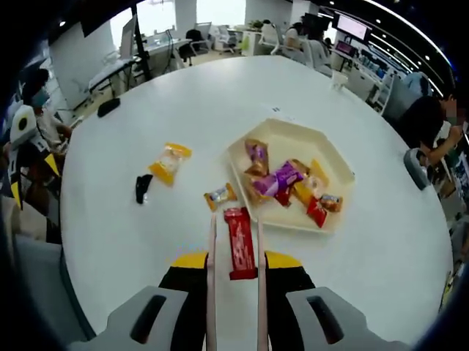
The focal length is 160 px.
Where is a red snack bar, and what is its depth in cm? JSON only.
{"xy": [240, 242], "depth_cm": 17.7}
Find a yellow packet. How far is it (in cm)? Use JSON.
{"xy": [168, 161], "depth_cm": 22.9}
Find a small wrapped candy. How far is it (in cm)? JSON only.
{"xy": [220, 195], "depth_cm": 21.4}
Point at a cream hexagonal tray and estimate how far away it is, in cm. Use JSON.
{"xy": [333, 164], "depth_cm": 24.4}
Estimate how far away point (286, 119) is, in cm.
32.6
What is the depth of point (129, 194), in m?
0.214
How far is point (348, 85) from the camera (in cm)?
137.3
